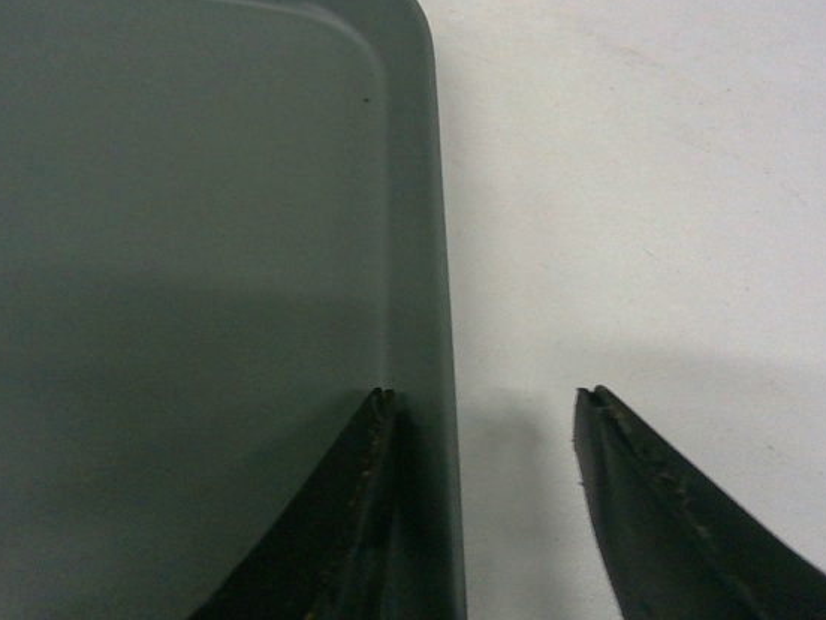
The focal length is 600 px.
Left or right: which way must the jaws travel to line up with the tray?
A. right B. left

B.

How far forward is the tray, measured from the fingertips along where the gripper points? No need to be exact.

2 centimetres.

